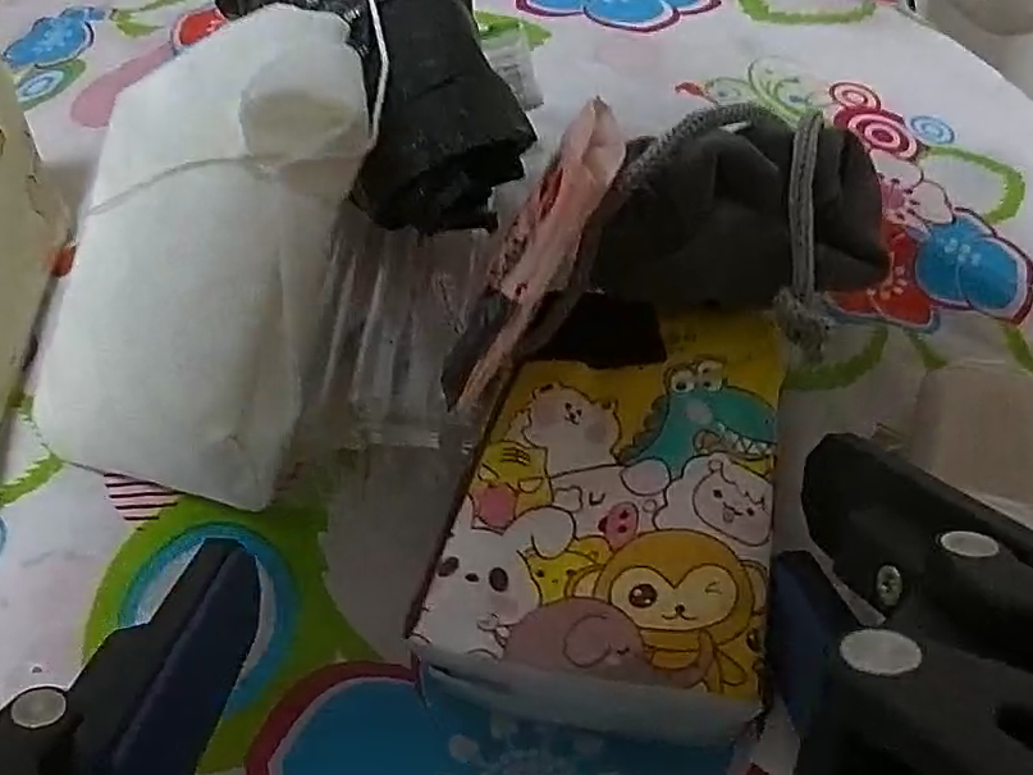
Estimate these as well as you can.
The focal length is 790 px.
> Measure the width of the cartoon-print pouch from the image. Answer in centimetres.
4.7 cm
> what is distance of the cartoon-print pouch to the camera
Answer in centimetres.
11.4 cm
